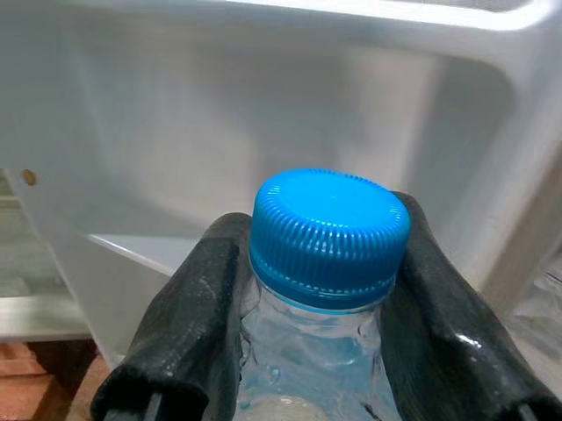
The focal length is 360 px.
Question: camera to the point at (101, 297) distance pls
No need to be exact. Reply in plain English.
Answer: Maybe 387 millimeters.

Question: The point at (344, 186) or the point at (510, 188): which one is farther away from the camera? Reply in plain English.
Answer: the point at (510, 188)

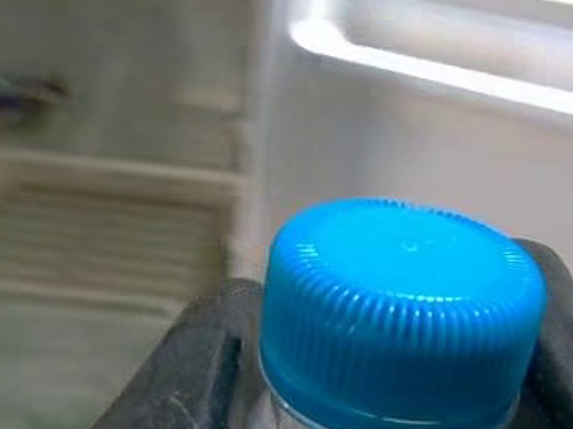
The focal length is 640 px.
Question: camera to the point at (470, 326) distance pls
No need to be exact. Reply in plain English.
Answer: Maybe 59 millimeters.

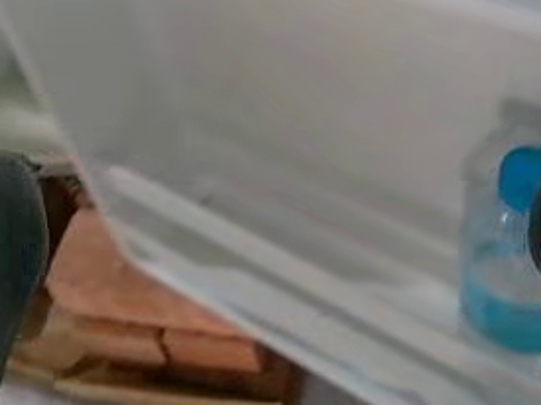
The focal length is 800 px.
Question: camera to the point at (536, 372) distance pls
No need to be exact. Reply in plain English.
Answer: Maybe 409 millimeters.

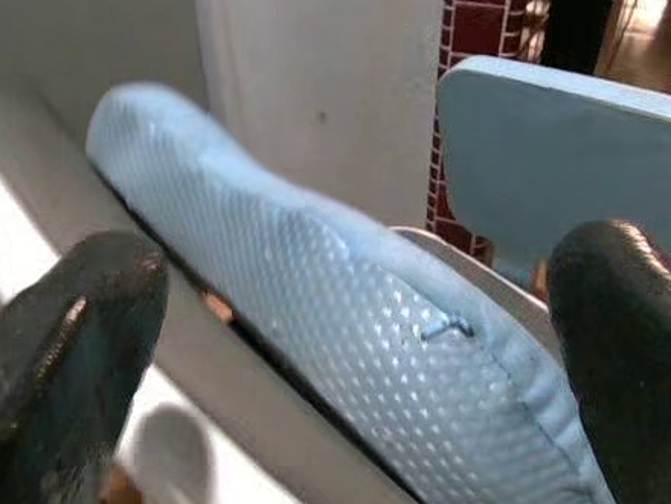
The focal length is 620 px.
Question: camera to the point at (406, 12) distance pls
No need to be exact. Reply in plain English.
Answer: Maybe 652 millimeters.

